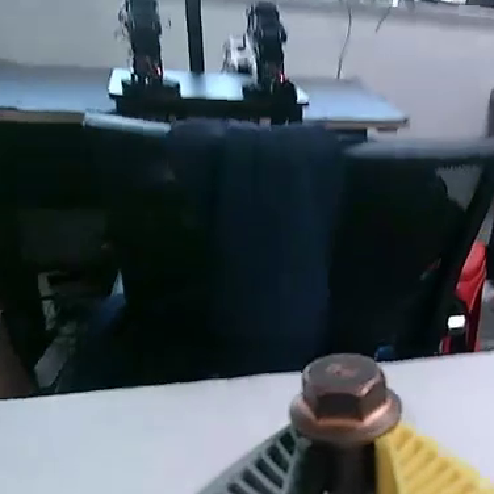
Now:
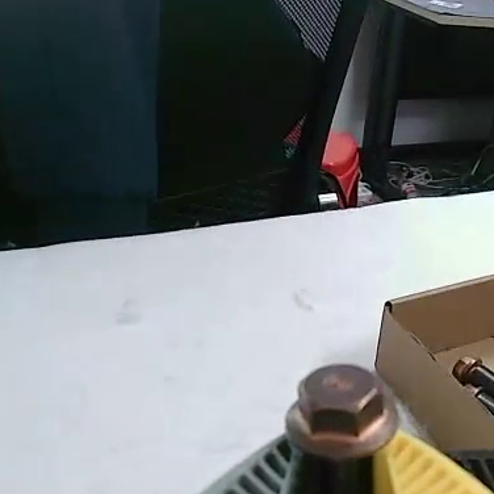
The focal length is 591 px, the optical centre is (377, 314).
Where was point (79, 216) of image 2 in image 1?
[255, 339]
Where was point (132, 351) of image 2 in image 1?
hidden
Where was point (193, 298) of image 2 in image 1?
hidden
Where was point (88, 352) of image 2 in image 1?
hidden
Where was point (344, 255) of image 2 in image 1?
[471, 401]
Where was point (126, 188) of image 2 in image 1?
[295, 321]
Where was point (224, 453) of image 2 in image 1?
out of view
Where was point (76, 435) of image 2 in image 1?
out of view
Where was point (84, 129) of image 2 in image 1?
[273, 276]
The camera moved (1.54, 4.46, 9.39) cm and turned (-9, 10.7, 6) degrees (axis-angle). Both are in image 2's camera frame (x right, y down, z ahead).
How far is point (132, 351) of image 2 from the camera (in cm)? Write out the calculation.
In image 1: hidden, so can't triangulate
Depth ≈ 43.7 cm
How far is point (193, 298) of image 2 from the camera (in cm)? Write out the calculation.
In image 1: hidden, so can't triangulate
Depth ≈ 49.8 cm
